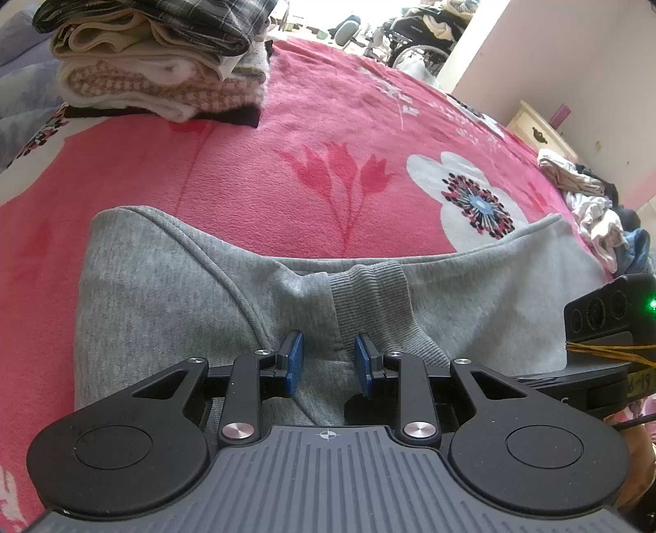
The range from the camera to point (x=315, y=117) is 35.7 centimeters.
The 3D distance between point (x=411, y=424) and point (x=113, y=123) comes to 34.2 centimeters.
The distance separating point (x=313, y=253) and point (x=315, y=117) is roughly 22.3 centimeters.
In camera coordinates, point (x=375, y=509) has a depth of 4.1 centimeters.
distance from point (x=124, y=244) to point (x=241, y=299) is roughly 5.9 centimeters
